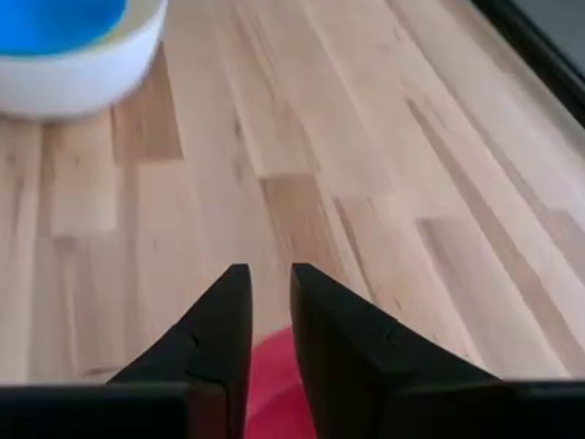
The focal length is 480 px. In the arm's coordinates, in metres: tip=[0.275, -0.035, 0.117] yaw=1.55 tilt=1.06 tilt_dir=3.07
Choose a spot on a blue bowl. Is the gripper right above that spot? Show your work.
Blue bowl: pixel (25, 2)
Where the gripper would land: (225, 430)
Gap right in the picture ≈ -0.149 m
Gap up in the picture ≈ 0.272 m
Picture right, in the arm's axes = (cos(yaw), sin(yaw)) = (cos(1.55), sin(1.55)) = (0.021, 1.000)
Picture up, in the arm's axes = (-sin(yaw), cos(yaw)) = (-1.000, 0.021)
Move = gap right × picture right + gap up × picture up = -0.149 × (0.021, 1.000) + 0.272 × (-1.000, 0.021) = (-0.275, -0.143) m
New position = tip + move = (0.275, -0.035) + (-0.275, -0.143) = (0.000, -0.178) m
Length of the move = √((-0.275)² + (-0.143)²) = 0.310 m
Lined up (within 0.02 m)? 0.310 ≥ 0.02, so no
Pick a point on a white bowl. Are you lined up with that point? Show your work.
White bowl: pixel (54, 87)
Where the gripper would land: (225, 430)
Gap right in the picture ≈ -0.104 m
Gap up in the picture ≈ 0.170 m
Picture right, in the arm's axes = (cos(yaw), sin(yaw)) = (cos(1.55), sin(1.55)) = (0.021, 1.000)
Picture up, in the arm's axes = (-sin(yaw), cos(yaw)) = (-1.000, 0.021)
Move = gap right × picture right + gap up × picture up = -0.104 × (0.021, 1.000) + 0.170 × (-1.000, 0.021) = (-0.172, -0.100) m
New position = tip + move = (0.275, -0.035) + (-0.172, -0.100) = (0.103, -0.135) m
Length of the move = √((-0.172)² + (-0.100)²) = 0.199 m
Lined up (within 0.02 m)? 0.199 ≥ 0.02, so no
